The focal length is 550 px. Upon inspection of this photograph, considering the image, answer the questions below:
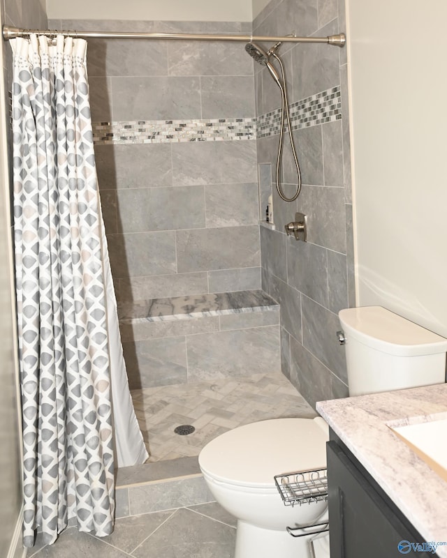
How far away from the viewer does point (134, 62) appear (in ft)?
12.5

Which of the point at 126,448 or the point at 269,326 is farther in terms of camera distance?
the point at 269,326

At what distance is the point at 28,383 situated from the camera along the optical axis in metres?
2.13

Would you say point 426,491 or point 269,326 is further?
point 269,326

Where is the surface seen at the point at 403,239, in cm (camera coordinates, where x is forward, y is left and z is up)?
(197, -64, 14)

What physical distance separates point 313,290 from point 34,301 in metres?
1.51

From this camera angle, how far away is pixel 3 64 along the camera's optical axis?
2094 millimetres

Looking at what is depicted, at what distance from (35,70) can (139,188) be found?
6.12 ft

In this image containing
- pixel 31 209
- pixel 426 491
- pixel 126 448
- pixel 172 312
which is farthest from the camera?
pixel 172 312

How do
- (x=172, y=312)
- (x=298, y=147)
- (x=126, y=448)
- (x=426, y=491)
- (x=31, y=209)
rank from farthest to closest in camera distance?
(x=172, y=312) → (x=298, y=147) → (x=126, y=448) → (x=31, y=209) → (x=426, y=491)

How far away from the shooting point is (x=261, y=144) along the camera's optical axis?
3.94 m

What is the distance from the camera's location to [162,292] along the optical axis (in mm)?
4094

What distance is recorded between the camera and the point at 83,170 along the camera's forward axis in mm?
2182

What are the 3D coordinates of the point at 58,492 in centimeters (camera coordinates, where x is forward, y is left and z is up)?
(222, 66, -86)

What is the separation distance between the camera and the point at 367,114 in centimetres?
220

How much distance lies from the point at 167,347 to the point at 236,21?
2328 mm

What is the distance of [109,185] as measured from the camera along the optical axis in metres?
3.93

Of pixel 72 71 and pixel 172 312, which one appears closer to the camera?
pixel 72 71

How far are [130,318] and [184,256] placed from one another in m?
0.74

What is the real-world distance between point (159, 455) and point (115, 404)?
46 cm

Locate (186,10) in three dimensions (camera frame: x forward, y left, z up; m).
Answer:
(3.83, 0.25, 1.86)

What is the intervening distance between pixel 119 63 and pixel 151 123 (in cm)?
45

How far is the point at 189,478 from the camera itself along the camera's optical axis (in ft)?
7.98
